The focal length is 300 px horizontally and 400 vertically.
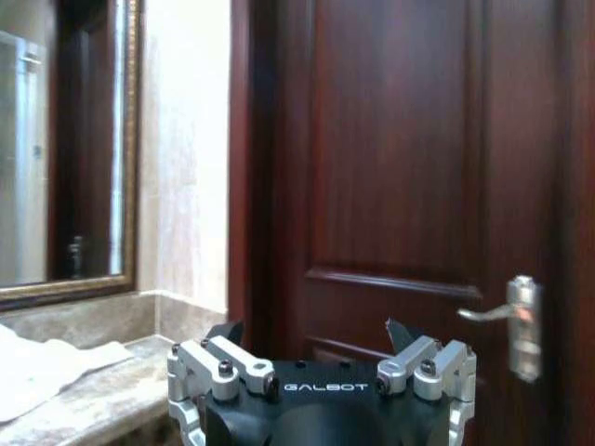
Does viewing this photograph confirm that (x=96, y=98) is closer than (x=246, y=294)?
No

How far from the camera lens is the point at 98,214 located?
1279mm

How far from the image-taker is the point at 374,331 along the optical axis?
764mm

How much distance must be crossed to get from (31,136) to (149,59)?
118.4 centimetres

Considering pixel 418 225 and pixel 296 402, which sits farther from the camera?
pixel 418 225

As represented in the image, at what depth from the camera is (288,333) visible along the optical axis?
2.942ft

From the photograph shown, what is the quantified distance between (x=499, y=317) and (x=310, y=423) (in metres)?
0.635

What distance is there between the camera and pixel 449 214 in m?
0.676

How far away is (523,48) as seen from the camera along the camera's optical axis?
1.973 feet

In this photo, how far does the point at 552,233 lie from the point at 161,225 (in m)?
1.101

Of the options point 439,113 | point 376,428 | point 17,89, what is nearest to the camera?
point 376,428

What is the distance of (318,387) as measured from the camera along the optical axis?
12.9cm

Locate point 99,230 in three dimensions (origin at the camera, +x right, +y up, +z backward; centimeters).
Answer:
(-83.3, -1.5, -123.8)

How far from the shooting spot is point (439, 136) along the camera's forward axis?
2.265 feet

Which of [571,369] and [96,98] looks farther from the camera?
[96,98]

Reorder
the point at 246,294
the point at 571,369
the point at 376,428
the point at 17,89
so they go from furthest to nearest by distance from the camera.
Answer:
the point at 17,89
the point at 246,294
the point at 571,369
the point at 376,428

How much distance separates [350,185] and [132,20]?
2.742 feet

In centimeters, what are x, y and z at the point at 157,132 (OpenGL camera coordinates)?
(-52.7, 25.8, -110.2)

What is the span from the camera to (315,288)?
85.3 centimetres

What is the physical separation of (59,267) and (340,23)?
1.657 m

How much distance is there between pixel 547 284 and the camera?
0.562 meters

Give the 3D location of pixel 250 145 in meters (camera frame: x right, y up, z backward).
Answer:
(-0.143, 0.172, -0.855)

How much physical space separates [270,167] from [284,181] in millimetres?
55
